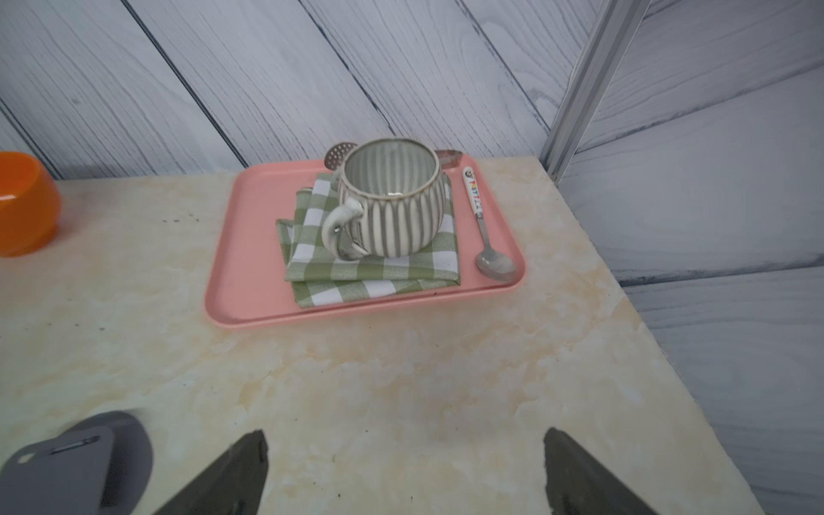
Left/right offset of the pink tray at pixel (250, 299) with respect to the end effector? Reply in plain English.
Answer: I need to move sideways to line up with the pink tray, and the move is 6 in left.
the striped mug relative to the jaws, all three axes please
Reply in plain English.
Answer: Seen from the gripper's frame, the fingertips reach the striped mug by moving 1 in left, 2 in up and 9 in forward.
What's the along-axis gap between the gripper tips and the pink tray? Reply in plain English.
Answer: In the gripper's forward direction, the gap from the tips to the pink tray measures 6 in.
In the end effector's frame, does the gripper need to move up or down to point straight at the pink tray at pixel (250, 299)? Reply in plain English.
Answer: For pointing at the pink tray at pixel (250, 299), the required vertical shift in the tool frame is down.
